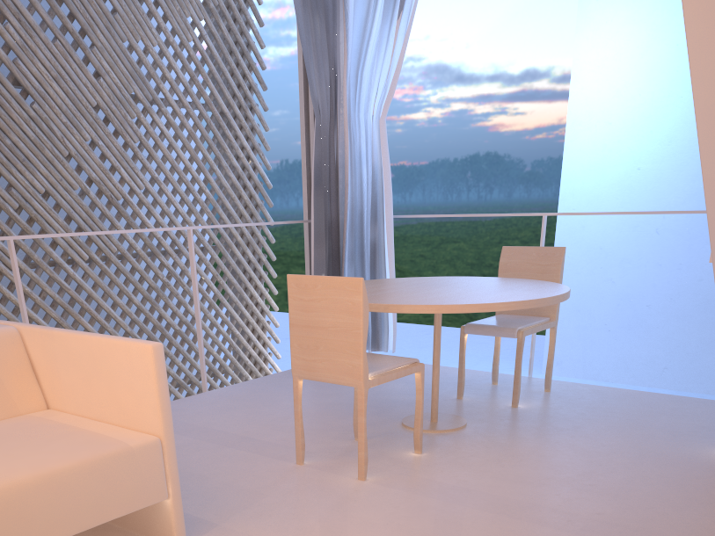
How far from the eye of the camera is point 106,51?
13.6 ft

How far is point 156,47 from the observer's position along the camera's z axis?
5.82m

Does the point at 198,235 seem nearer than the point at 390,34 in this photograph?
No

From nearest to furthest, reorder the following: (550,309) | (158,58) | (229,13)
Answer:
(550,309)
(158,58)
(229,13)

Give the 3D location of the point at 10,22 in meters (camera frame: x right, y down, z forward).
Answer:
(-1.53, -1.01, 3.68)

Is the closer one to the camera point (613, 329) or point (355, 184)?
point (355, 184)

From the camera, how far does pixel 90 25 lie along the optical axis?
4.06 m

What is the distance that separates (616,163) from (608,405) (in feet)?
22.2

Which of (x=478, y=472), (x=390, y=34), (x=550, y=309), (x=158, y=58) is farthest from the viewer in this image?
(x=158, y=58)

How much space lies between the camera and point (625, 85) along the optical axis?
8350 millimetres

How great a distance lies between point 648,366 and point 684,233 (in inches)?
53.3

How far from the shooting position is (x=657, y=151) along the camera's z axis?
26.8 ft

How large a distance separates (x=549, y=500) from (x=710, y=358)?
23.8 ft

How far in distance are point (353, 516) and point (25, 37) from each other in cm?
318

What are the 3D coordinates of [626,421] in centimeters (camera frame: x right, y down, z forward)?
(70, 39, 190)

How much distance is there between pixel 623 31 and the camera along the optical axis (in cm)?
837

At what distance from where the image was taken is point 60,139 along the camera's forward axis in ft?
12.6

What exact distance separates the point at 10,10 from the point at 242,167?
68.2 inches

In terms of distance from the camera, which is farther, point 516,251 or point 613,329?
point 613,329

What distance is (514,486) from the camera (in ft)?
4.71

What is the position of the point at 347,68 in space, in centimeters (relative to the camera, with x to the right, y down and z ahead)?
(-4, -59, 267)

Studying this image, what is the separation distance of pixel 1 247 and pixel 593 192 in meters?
6.54

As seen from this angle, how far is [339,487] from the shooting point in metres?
1.44
